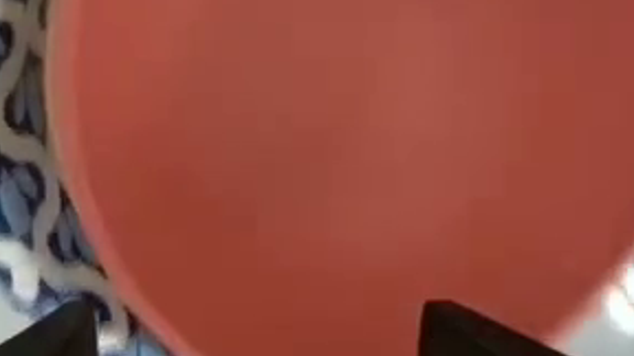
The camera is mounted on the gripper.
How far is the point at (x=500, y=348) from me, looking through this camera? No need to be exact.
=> Its depth is about 9 cm.
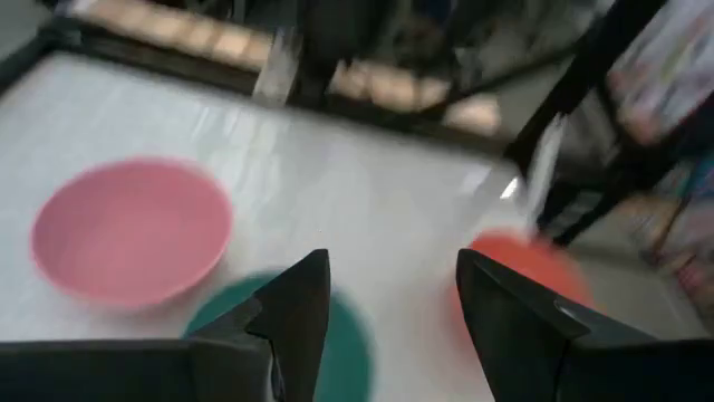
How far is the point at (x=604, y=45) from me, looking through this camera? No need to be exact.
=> Its depth is about 50 cm.
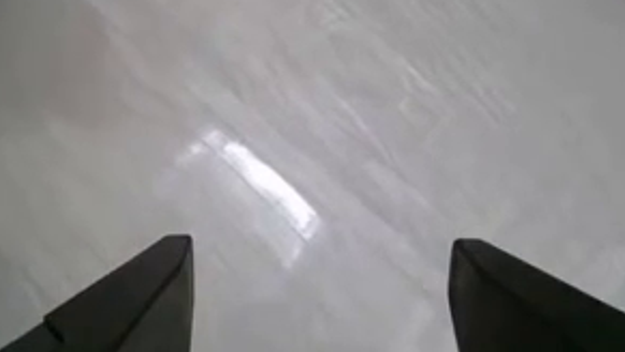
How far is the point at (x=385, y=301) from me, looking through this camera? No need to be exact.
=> Its depth is about 30 cm.
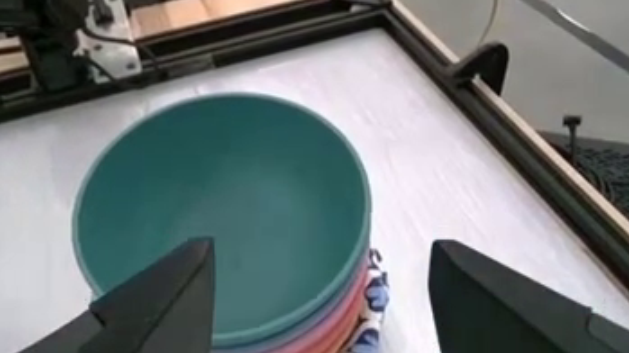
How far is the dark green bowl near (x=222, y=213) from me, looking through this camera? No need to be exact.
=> Its depth is about 36 cm.
